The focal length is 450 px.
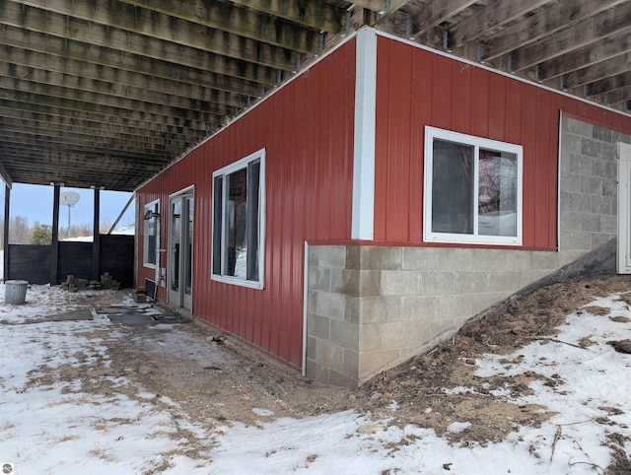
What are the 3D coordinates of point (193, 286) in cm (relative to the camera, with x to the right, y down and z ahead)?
(-210, 84, 777)

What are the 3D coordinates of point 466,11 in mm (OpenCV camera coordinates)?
(1276, -1908, 3805)

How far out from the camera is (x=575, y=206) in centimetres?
508

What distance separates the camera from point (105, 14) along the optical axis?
381 centimetres

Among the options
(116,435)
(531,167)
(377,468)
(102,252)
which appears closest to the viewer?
(377,468)

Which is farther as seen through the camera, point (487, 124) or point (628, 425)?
point (487, 124)

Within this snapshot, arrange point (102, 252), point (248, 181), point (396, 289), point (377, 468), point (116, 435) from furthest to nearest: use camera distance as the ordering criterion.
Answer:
point (102, 252) → point (248, 181) → point (396, 289) → point (116, 435) → point (377, 468)

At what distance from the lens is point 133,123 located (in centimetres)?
708

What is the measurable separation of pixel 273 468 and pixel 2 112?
6.67 metres

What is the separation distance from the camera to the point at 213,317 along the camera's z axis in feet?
22.2

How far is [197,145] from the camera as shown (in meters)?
7.93

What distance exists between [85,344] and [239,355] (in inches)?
78.2

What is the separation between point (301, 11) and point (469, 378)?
3122 mm

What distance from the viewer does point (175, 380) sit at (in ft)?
13.5

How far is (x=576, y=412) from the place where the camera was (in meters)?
2.54

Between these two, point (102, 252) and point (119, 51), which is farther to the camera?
point (102, 252)

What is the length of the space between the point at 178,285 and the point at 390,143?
20.7 ft

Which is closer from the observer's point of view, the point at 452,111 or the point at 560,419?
the point at 560,419

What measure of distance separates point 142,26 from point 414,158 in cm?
264

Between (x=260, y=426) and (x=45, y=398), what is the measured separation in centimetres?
179

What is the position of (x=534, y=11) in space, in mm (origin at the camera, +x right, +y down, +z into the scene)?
(1854, -1913, 3814)

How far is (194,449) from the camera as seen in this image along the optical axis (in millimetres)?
2611

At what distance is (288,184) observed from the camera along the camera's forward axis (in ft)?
15.4
